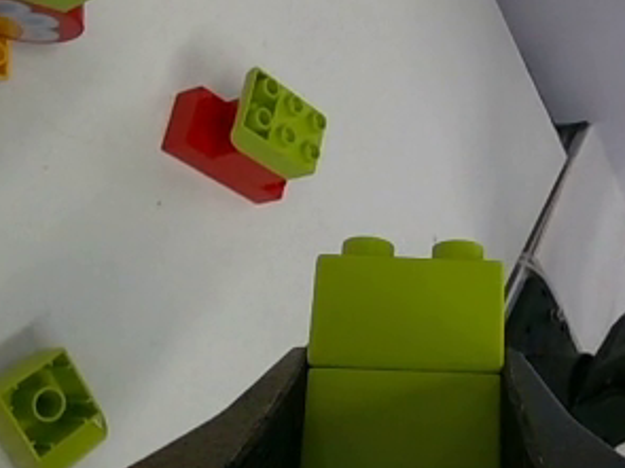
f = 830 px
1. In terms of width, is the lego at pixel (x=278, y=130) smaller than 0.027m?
no
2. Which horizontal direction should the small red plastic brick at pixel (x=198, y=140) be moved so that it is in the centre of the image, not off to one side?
right
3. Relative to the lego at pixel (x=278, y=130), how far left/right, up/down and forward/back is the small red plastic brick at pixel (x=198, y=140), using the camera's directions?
left by 0.040m, down by 0.003m and forward by 0.011m
